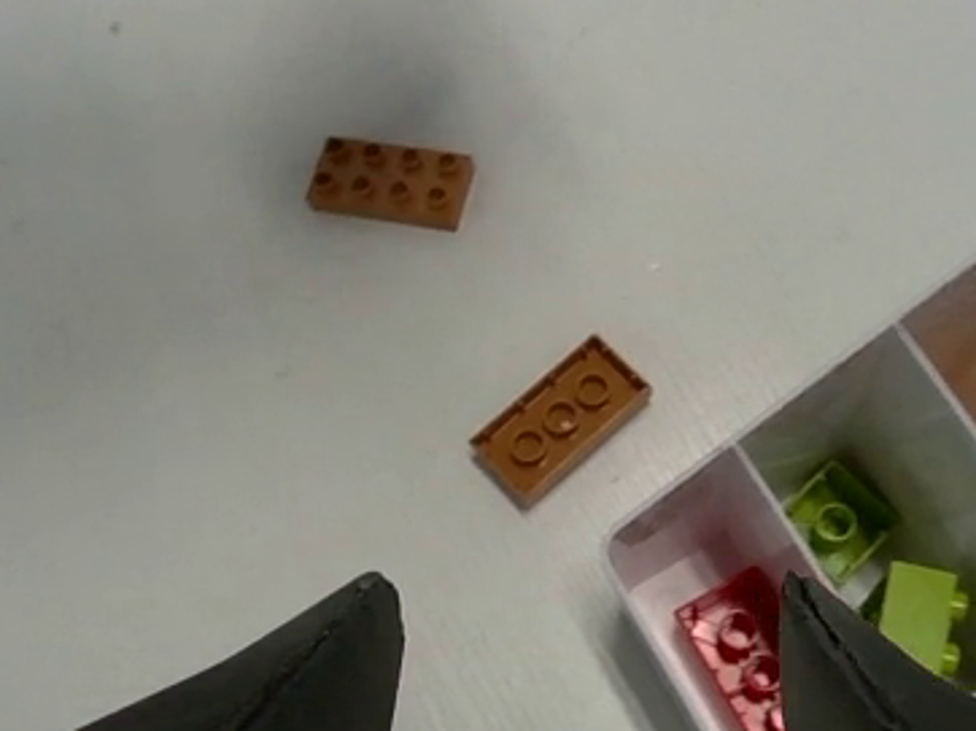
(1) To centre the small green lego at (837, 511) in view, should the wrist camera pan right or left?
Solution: Right
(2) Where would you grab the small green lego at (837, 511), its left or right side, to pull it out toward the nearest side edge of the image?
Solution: Right
